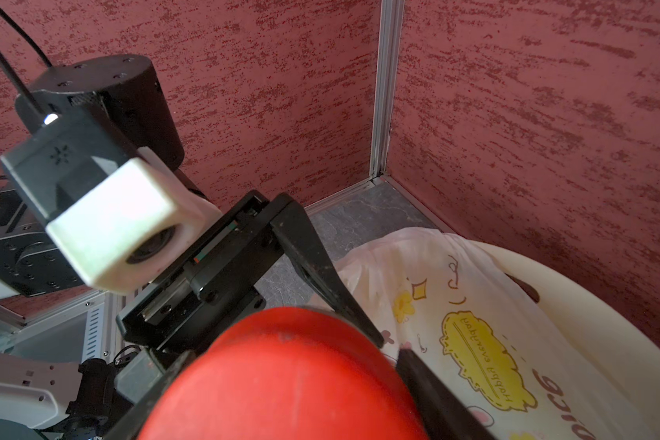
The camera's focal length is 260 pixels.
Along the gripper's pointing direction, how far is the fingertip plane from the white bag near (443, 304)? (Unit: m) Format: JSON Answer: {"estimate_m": 0.155}
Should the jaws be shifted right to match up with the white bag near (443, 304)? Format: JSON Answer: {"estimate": true}
